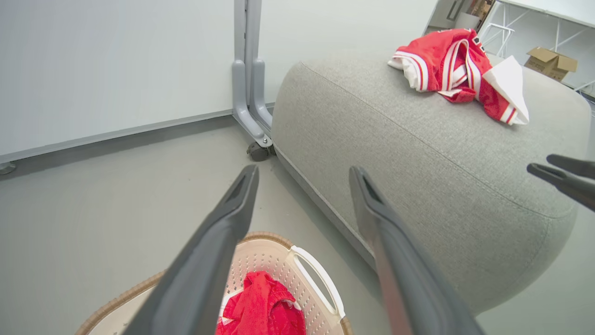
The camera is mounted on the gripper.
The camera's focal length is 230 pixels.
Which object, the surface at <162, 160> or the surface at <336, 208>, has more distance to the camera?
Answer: The surface at <162, 160>.
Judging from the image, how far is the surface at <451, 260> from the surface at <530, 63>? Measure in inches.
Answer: 134.7 inches.
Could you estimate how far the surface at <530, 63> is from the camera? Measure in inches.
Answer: 95.1 inches.
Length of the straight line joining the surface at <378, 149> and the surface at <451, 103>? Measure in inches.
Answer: 5.7 inches.
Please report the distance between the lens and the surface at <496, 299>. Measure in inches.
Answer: 11.5 inches.
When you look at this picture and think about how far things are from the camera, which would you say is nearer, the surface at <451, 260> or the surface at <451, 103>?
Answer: The surface at <451, 260>.
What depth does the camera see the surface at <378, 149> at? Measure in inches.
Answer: 13.9 inches.
